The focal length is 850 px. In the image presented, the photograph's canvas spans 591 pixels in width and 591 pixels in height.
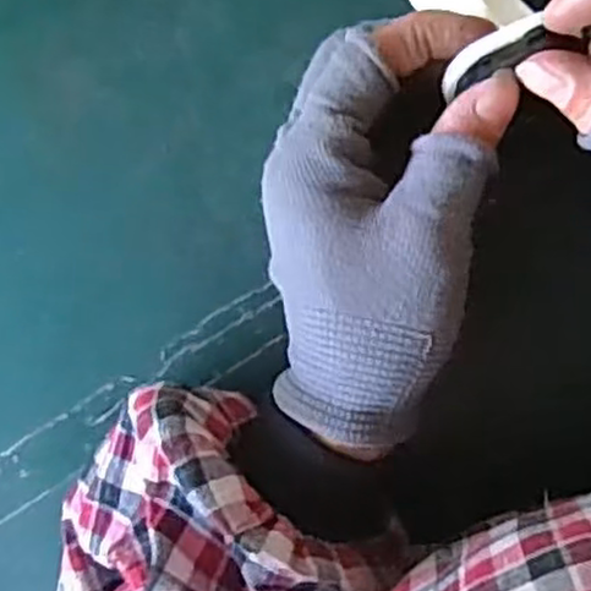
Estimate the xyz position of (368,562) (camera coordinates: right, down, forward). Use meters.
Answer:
(0.024, 0.083, 0.280)

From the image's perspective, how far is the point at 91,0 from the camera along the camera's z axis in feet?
1.124

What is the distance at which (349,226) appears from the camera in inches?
9.97

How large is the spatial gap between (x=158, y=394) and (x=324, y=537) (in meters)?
0.071

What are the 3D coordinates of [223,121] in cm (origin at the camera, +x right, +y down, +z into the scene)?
(-2.8, -6.9, 33.4)

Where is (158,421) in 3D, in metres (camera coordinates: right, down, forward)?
(-0.043, 0.039, 0.279)

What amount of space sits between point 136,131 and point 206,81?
3.5 cm

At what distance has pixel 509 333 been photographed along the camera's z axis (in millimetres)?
567

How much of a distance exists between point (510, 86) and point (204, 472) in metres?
0.150

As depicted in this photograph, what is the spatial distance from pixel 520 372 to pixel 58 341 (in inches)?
12.73

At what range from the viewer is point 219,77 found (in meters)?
0.332

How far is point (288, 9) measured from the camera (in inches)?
12.86

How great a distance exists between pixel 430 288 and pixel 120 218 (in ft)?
0.500

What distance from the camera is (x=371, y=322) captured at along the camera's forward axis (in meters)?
0.256

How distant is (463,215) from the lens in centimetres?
25.4

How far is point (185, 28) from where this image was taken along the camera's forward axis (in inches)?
13.12

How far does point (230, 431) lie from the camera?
29.8 cm

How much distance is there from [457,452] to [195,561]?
0.313 meters
